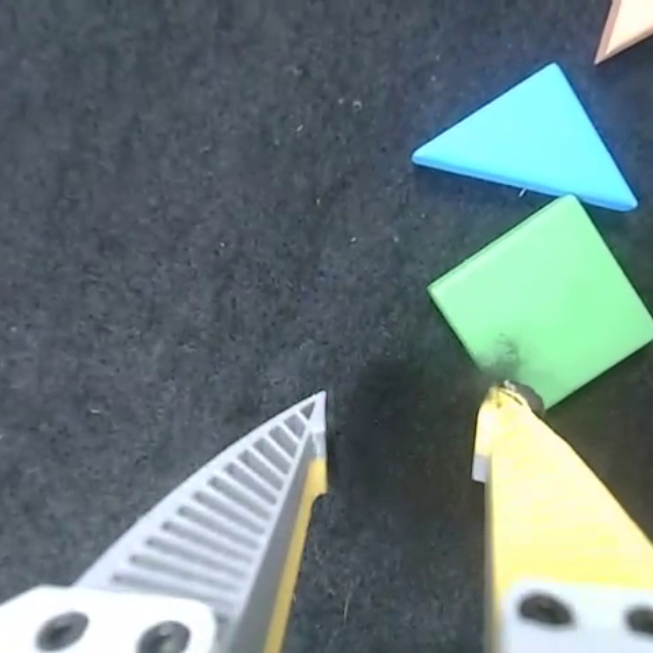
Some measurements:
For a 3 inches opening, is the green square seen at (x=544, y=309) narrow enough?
yes
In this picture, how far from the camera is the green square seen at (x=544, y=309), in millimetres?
128
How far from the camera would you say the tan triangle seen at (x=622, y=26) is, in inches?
5.0
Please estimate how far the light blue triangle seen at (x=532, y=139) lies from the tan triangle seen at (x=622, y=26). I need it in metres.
0.030
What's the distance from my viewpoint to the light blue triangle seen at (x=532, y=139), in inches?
5.0
